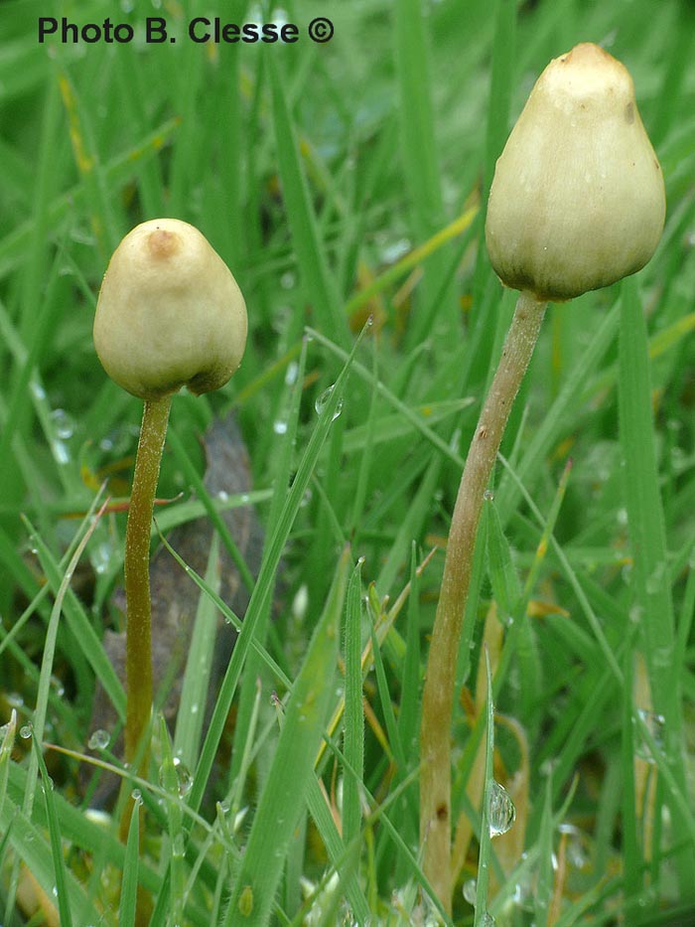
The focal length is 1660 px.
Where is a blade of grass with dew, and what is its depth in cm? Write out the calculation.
Position in the image: (264, 583)
Edges: (189, 802), (355, 341)
Span in pixels = sqrt((355 - 189)^2 + (802 - 341)^2) = 490 px
True span: about 3.4 cm
Depth = focal length * true span / span in pixels = 1660 * 3.4 / 490 = 11.5 cm
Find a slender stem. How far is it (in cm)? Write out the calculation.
Position in the image: (460, 596)
Edges: (440, 899), (524, 293)
Span in pixels = sqrt((524 - 440)^2 + (899 - 293)^2) = 612 px
True span: about 4.5 cm
Depth = focal length * true span / span in pixels = 1660 * 4.5 / 612 = 12.2 cm
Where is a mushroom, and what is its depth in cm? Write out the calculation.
Position in the image: (545, 257)
Edges: (438, 895), (599, 49)
Span in pixels = sqrt((599 - 438)^2 + (895 - 49)^2) = 861 px
True span: about 5.7 cm
Depth = focal length * true span / span in pixels = 1660 * 5.7 / 861 = 11.0 cm
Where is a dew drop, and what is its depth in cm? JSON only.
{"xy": [499, 810], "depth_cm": 12.6}
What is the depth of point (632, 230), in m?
0.109
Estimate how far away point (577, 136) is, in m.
0.108
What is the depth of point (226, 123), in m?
0.176
